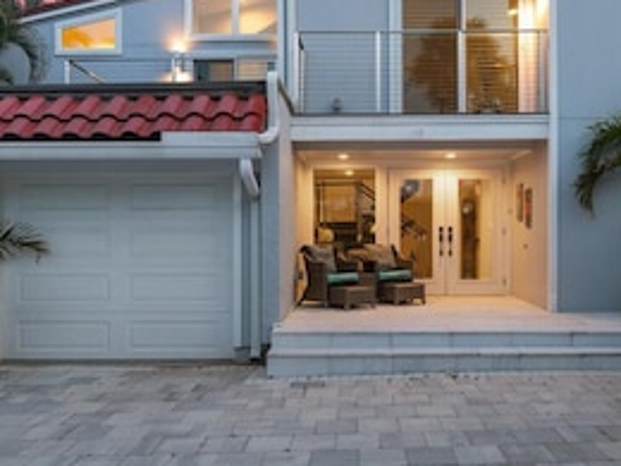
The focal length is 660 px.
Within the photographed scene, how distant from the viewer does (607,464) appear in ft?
13.5

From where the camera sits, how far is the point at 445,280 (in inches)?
447

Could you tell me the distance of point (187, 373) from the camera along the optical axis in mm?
7234

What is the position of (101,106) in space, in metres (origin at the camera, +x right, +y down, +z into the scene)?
(-2.32, -1.42, 7.61)

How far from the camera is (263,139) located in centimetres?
703

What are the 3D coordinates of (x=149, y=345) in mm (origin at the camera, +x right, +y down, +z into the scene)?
(-1876, 1327, 7947)

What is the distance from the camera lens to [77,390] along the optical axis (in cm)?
651

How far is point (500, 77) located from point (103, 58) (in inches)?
307

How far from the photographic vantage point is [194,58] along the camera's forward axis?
1292cm

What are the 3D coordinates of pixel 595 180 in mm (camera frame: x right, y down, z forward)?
(3872, -707, 8761)

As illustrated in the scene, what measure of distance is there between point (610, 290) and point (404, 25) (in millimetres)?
4953

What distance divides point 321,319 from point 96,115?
11.5 ft

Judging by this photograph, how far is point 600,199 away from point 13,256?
24.8 feet

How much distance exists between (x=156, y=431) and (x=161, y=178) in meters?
3.60

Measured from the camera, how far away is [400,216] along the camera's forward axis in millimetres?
11464

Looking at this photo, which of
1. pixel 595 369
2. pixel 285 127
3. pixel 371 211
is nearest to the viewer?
pixel 595 369

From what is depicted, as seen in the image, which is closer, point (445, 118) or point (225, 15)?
point (445, 118)

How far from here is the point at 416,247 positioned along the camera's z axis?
11438 mm

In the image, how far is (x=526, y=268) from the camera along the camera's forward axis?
1026 centimetres

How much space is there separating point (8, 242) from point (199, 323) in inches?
93.0

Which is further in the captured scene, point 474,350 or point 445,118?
point 445,118

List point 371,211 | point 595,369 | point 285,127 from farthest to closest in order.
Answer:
point 371,211 → point 285,127 → point 595,369

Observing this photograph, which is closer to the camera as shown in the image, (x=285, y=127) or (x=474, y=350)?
(x=474, y=350)
